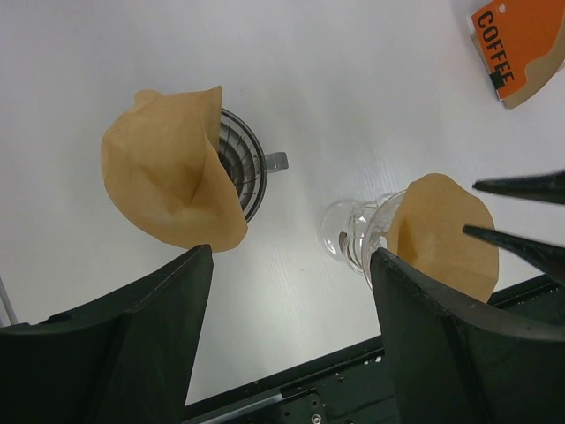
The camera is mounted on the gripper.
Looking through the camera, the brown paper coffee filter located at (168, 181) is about 267 millimeters away.
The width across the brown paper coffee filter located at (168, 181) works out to 80 millimeters.
